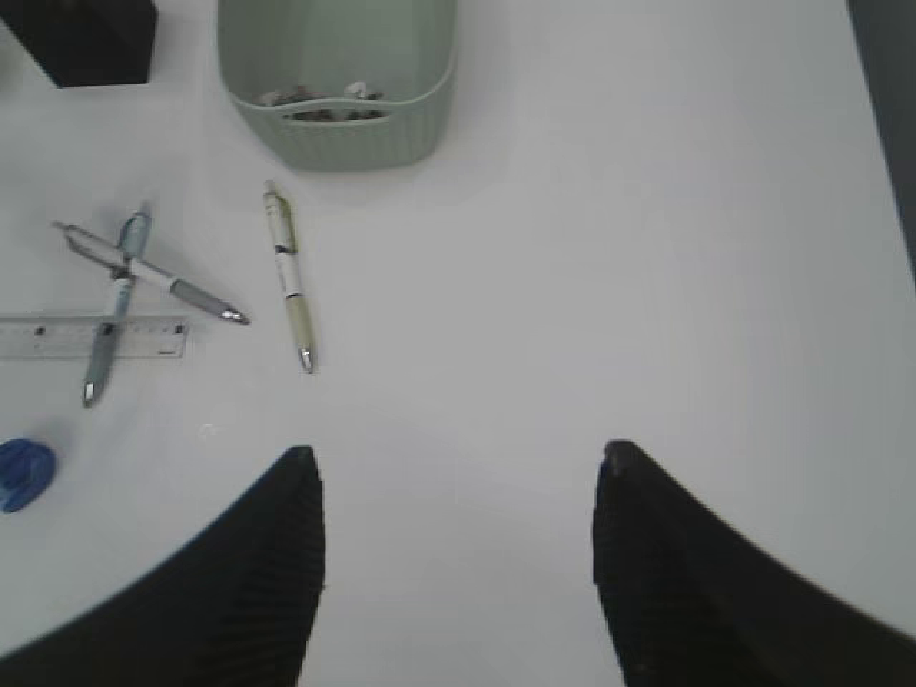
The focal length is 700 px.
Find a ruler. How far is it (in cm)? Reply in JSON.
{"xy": [26, 337], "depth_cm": 48.4}
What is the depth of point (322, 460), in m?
0.452
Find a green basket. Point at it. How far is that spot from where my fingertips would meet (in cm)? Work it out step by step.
Where the fingertips would meet: pixel (454, 463), depth ≈ 12.1 cm
Green basket: pixel (322, 46), depth ≈ 56.1 cm
Ahead = object depth − fingertip depth = 56.1 − 12.1 = 44.0 cm
Right of the fingertips ≈ -10.9 cm
Down from the fingertips ≈ -23.9 cm
Distance = √(ahead² + right² + down²) = √(44.0² + (-10.9)² + (-23.9)²) = 51.2 cm
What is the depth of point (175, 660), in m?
0.064
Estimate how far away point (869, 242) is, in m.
0.496
